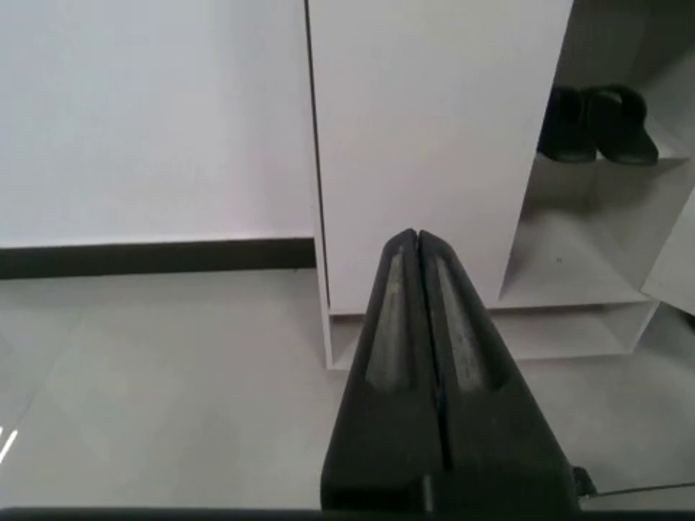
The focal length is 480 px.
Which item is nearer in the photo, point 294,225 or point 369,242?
point 369,242

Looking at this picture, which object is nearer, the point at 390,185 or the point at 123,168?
the point at 390,185

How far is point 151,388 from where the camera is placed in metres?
0.514

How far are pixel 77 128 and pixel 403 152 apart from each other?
1.245 feet

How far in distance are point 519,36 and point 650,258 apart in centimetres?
28.4

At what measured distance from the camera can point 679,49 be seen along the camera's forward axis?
0.436 meters

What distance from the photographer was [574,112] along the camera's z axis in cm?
44.2

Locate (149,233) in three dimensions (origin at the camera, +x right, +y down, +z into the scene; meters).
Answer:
(-0.251, -0.034, 0.622)

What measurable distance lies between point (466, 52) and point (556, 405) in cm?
36.6

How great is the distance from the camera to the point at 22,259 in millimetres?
631

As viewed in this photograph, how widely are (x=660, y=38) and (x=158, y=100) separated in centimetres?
52.7

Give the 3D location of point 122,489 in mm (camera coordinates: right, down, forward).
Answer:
(-201, 206, 433)

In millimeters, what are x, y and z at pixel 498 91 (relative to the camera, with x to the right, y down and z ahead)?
(111, -124, 343)

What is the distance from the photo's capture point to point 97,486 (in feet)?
1.426

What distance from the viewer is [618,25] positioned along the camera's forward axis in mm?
491

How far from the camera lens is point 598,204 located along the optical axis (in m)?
0.570

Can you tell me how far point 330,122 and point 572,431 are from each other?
381 mm

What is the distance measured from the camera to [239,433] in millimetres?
471

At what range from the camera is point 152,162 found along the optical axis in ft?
1.845

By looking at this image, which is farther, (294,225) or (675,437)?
(294,225)

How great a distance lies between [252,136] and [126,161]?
0.148 meters
